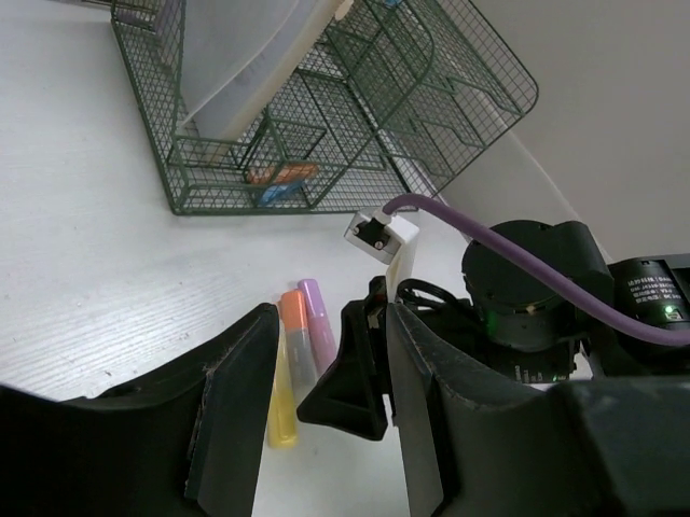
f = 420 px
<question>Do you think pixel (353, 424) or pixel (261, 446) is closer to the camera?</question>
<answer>pixel (261, 446)</answer>
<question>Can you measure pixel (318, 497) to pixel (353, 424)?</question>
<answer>87 mm</answer>
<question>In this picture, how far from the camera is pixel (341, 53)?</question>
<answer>801 mm</answer>
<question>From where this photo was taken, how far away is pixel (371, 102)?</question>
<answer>774 mm</answer>
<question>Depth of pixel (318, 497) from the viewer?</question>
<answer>352 mm</answer>
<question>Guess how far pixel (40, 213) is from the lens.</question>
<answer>347 mm</answer>
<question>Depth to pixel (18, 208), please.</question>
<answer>340 mm</answer>
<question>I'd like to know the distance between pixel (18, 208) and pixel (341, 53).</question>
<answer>637 mm</answer>
